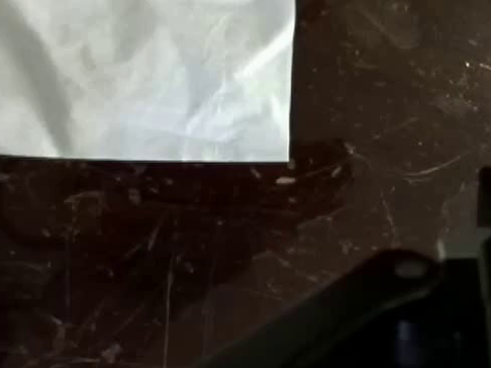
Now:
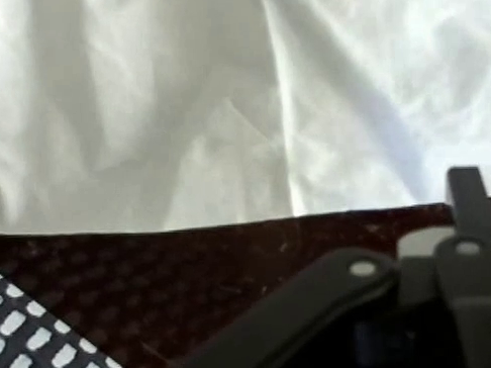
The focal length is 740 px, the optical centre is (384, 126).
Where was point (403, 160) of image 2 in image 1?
[49, 106]
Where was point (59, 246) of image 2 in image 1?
out of view
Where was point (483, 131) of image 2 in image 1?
[141, 91]
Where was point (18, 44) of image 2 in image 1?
out of view
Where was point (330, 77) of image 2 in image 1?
out of view
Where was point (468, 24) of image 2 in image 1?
out of view
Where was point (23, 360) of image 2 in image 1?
out of view
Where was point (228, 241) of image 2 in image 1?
out of view
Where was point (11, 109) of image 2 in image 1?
out of view
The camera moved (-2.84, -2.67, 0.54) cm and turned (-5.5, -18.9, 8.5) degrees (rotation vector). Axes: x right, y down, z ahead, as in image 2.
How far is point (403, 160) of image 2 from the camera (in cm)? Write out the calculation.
Same point in image 1: (49, 106)
Lens distortion: small
With the camera's turn undone = (49, 106) rotated by (5.5, 18.9, -8.5) degrees = (307, 68)
Shift in x = 307 − 403 = -96 px
Pixels from centre = 307 − 384 = -77 px
Depth = (focal length × move right − pixels from centre × move ahead) / shift = (740 × (-2.84) − (-77) × 0.54) / (-96) = (-2101.6 − (-41.58)) / (-96) = -2060.02 / (-96) = 21.5 cm
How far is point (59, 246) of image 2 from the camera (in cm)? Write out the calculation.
Same point in image 1: out of view, so can't triangulate
Depth by eye ≈ 21.9 cm
